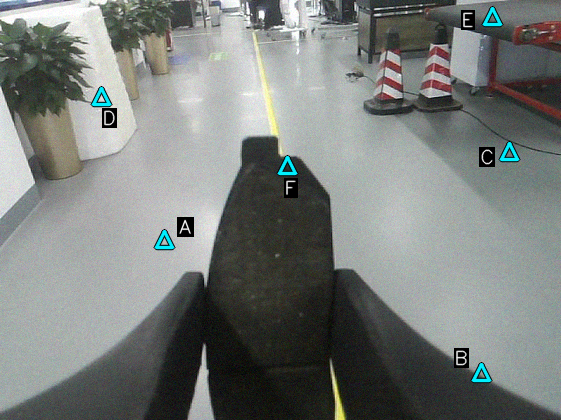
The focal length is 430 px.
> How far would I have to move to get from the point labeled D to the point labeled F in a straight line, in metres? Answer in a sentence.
I'd say 3.16m.
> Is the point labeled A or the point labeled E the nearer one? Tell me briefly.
Closer: the point labeled A
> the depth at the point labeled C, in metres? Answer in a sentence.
I'd estimate 2.69m.
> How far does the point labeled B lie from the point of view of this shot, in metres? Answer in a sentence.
It's about 1.29m away.
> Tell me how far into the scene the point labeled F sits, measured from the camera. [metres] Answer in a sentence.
The depth is 0.13m.
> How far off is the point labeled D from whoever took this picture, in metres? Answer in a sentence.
It's roughly 2.99m from the lens.
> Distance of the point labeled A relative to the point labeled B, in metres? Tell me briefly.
Estimated: 1.41m.
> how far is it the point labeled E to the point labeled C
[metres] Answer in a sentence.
I'd say 0.83m.
